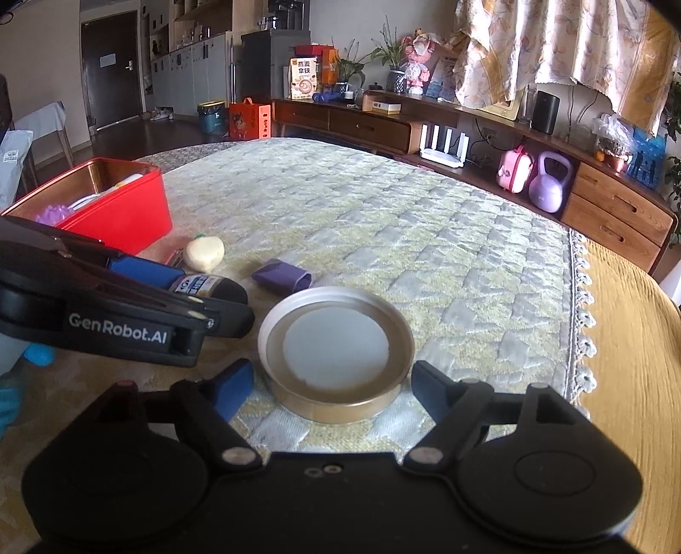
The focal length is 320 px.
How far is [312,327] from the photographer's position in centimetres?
14.9

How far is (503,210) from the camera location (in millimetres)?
338

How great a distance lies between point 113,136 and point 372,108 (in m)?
3.546

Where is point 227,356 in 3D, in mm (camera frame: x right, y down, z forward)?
(-60, 37, 169)

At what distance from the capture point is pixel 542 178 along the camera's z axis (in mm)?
1108

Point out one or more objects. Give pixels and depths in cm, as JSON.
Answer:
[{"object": "round gold-rimmed lid", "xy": [336, 344], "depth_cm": 14.1}]

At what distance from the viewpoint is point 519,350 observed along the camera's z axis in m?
0.179

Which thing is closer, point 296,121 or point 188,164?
point 188,164

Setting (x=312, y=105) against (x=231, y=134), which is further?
(x=231, y=134)

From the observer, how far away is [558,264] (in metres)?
0.261

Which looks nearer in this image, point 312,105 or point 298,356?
point 298,356

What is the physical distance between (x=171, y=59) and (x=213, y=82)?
51.02 inches

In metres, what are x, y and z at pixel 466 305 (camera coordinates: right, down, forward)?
(0.093, 0.010, 0.210)

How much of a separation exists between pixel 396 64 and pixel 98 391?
1.936m

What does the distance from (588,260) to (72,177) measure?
62.5 cm

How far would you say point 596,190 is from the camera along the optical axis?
3.003 ft

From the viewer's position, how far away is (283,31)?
1.705 meters

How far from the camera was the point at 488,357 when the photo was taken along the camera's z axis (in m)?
0.175
